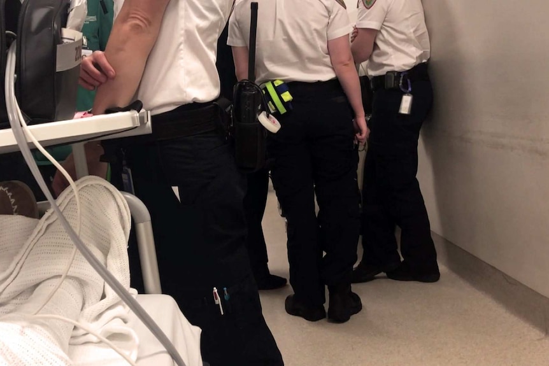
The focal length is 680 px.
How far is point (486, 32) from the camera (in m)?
2.892
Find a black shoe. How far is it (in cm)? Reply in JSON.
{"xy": [414, 274], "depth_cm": 336.0}
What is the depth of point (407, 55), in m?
3.236
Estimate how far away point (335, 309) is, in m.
3.032
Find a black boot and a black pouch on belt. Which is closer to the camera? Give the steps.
Black boot: pixel (304, 309), depth: about 308.2 cm
Black pouch on belt: pixel (248, 127), depth: about 233.0 cm
Depths: 233.0 < 308.2
Answer: black pouch on belt
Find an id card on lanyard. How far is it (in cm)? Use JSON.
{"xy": [406, 96], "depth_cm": 321.3}
